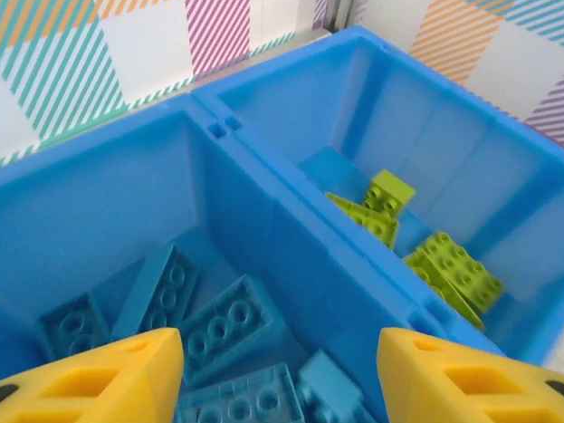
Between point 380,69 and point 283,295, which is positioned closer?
point 283,295

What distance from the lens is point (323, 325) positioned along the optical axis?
190 millimetres

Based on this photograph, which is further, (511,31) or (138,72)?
(511,31)

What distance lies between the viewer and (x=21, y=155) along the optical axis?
0.319m

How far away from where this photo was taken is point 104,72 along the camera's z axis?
33.1 centimetres

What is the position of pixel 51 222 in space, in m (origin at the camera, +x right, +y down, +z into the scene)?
(-0.120, 0.006, 0.181)

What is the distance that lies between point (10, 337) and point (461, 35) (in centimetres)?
53.3

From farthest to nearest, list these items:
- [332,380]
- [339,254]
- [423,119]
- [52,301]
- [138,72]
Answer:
[138,72] > [423,119] > [52,301] > [332,380] > [339,254]

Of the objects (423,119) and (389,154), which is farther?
(389,154)

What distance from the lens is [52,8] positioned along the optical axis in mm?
269

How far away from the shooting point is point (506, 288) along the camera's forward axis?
0.271m

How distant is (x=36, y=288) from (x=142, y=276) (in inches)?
2.31

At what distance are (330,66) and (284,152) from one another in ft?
0.249

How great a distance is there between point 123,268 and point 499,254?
27.2cm

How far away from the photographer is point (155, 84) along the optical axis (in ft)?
1.247

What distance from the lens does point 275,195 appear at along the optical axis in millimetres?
165

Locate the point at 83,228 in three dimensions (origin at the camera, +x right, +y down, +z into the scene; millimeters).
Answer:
(-112, 10, 198)

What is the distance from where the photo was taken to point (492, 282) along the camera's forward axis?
0.267 metres

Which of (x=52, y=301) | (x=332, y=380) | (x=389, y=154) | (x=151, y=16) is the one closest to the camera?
(x=332, y=380)

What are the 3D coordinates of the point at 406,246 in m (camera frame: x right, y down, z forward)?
(0.101, 0.029, 0.290)

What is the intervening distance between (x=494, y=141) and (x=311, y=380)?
187mm

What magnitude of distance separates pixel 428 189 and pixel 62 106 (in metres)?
0.330

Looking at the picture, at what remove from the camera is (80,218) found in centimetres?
19.2
